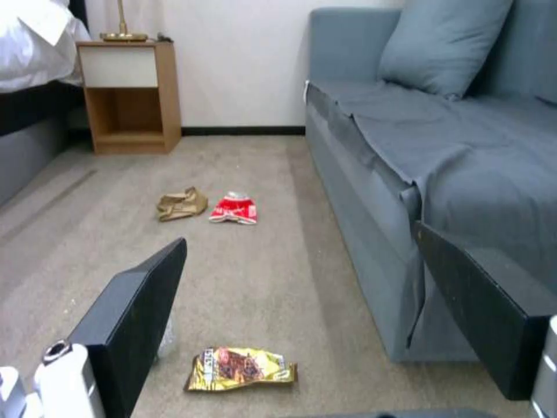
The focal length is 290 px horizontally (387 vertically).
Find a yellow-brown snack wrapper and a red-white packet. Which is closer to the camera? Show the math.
Yellow-brown snack wrapper: pixel (240, 368), depth ≈ 54.0 cm
Red-white packet: pixel (234, 209), depth ≈ 103.8 cm
Comparison: 54.0 < 103.8
Closer: yellow-brown snack wrapper
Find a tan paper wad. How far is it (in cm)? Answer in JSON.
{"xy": [180, 204], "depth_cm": 102.3}
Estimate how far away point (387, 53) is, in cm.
146.3
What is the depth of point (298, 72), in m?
1.807
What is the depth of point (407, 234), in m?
0.444
